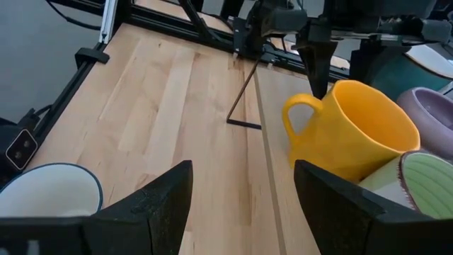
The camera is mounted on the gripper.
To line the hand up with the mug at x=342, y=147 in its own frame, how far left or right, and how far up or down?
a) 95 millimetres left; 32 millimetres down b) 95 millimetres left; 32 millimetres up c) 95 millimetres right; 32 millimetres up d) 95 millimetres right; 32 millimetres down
d)
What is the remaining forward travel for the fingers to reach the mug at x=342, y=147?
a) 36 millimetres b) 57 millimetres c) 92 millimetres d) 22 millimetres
c)
